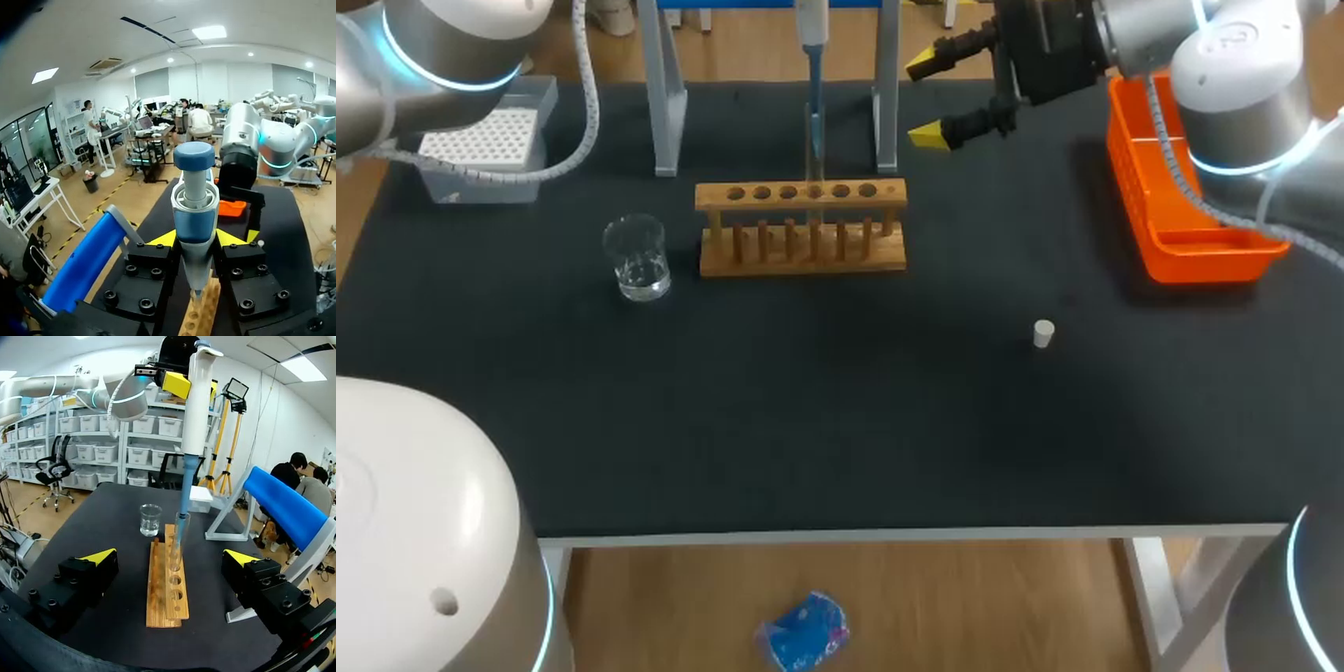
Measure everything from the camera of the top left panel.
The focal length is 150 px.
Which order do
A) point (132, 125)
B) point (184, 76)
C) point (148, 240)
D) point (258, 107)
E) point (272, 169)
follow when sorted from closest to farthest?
point (272, 169) → point (148, 240) → point (258, 107) → point (132, 125) → point (184, 76)

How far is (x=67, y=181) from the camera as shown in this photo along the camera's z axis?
3.060 meters

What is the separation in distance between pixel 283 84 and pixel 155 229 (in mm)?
5615

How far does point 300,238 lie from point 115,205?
2106mm

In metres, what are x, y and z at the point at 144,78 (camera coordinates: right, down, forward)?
(-1.125, -3.669, 5.331)

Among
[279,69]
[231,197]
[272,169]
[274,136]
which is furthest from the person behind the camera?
[279,69]

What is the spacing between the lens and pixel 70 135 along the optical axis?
140.15 inches

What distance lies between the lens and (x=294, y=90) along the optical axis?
3.139m

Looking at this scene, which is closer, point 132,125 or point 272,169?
point 272,169

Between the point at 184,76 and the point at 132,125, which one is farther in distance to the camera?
the point at 184,76

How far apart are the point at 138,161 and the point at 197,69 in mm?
4042

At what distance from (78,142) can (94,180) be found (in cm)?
217.7

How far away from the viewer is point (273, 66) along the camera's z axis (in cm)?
315.3

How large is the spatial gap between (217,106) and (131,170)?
2.941 m

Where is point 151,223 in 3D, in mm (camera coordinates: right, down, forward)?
(-76, 231, 602)

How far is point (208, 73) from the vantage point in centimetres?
413.1

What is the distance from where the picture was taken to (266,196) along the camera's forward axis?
0.595 metres

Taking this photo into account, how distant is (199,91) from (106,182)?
430.3 centimetres

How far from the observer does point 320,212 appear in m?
1.031

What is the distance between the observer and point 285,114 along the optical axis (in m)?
3.133

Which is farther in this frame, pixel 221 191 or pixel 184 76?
pixel 184 76

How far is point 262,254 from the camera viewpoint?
0.207ft

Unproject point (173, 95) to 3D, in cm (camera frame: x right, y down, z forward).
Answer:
(10.5, -277.2, 523.1)
